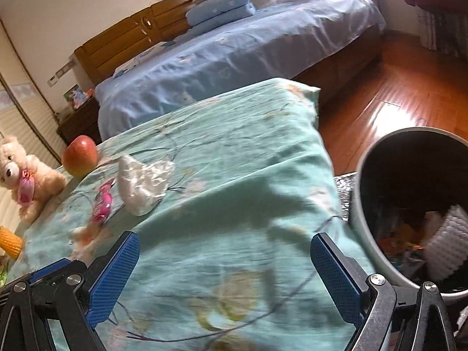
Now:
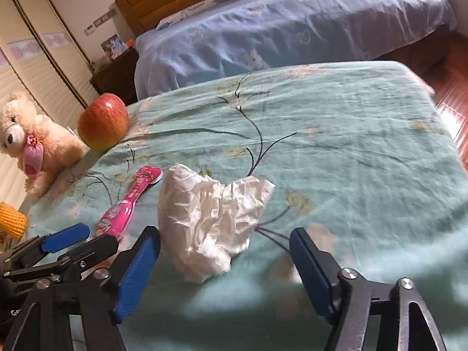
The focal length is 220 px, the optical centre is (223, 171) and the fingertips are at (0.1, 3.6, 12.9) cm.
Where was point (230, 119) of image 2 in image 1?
[161, 141]
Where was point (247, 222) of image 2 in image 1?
[159, 181]
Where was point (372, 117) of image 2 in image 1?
[240, 119]
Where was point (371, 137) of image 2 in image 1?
[235, 130]
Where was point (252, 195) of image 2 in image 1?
[161, 168]
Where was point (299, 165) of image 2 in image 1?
[192, 155]
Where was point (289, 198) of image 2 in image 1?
[184, 171]
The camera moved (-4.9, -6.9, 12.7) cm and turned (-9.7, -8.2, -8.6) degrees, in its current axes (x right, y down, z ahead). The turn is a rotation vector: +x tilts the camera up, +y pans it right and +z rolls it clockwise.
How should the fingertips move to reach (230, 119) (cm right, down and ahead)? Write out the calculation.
Same point in image 1: (161, 141)
Lens distortion: too large to triangulate
Depth ~ 23.3 cm
Right of the camera ~ 0.8 cm
Down from the camera ~ -5.7 cm
Offset = (right, down, depth) - fingertips = (0.8, -5.7, 23.3) - (0.1, 3.6, 12.9) = (0.7, -9.3, 10.4) cm
Between the fingers? no
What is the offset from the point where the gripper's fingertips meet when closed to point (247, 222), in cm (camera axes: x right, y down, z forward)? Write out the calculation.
Same point in image 1: (159, 181)
Lens distortion: small
Corrected for the turn = (159, 181) rotated by (9.7, 8.2, 8.6) degrees = (194, 137)
Parallax in y = 137 - 222 = -85 px
Pixels from centre = 137 - 171 = -34 px
Depth = (focal length * move down - pixels from centre * move ahead) / parallax = (220 * (-6.9) - (-34) * 12.7) / (-85) = (-1518 - (-431.8)) / (-85) = -1086.2 / (-85) = 12.8 cm
Right of the camera = (x - centre x) * depth / focal length = (247 - 223) * 12.8 / 220 = 1.4 cm
Down from the camera = (y - centre y) * depth / focal length = (222 - 171) * 12.8 / 220 = 3.0 cm
Offset = (right, down, depth) - fingertips = (1.4, 3.0, 12.8) - (0.1, 3.6, 12.9) = (1.3, -0.6, -0.1) cm
Between the fingers? yes
